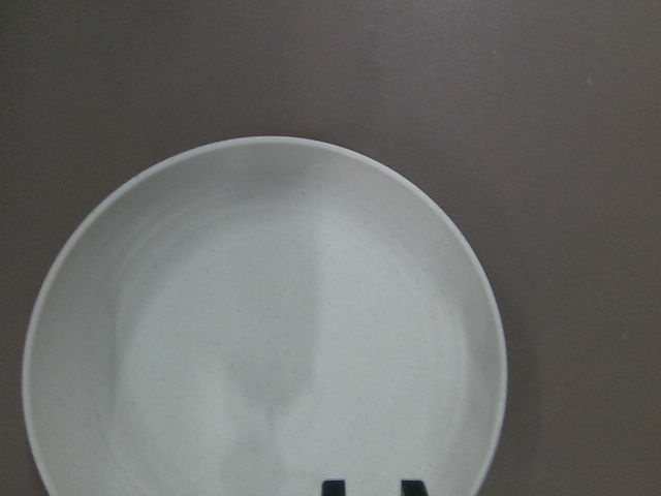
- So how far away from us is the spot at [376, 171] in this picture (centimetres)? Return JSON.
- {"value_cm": 21}
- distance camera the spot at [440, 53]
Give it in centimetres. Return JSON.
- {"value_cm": 24}
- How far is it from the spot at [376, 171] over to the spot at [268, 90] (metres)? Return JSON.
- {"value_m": 0.07}
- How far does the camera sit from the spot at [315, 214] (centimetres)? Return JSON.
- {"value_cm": 22}
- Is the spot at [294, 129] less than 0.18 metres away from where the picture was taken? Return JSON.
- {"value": false}
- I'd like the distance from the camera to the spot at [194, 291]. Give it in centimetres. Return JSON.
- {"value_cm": 22}
